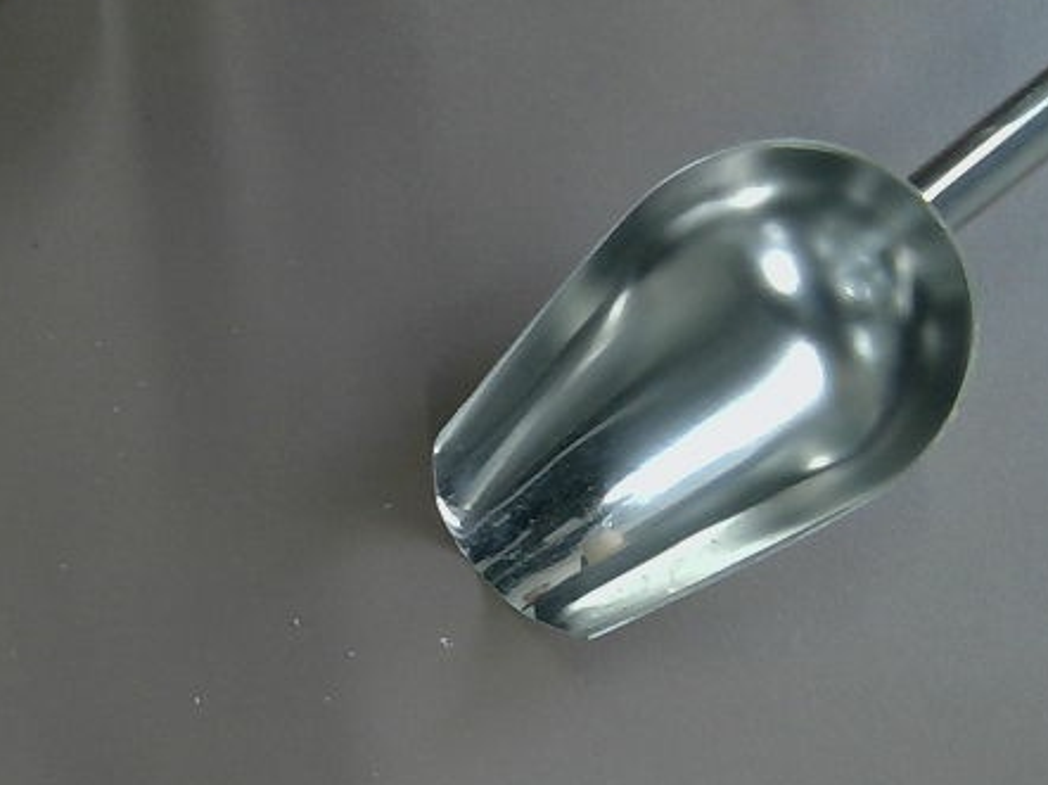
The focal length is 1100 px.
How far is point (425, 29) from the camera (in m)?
0.33
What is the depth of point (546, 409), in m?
0.30
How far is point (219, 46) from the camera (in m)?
0.33
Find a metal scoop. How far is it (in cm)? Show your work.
Location: (707, 380)
Endpoints: (746, 146), (906, 467)
Size in pixels = sqrt((906 - 746)^2 + (467 - 146)^2) = 359 px
Physical size ≈ 9.0 cm
Depth = focal length * physical size / size in pixels = 1100 * 9.0 / 359 = 27.6 cm
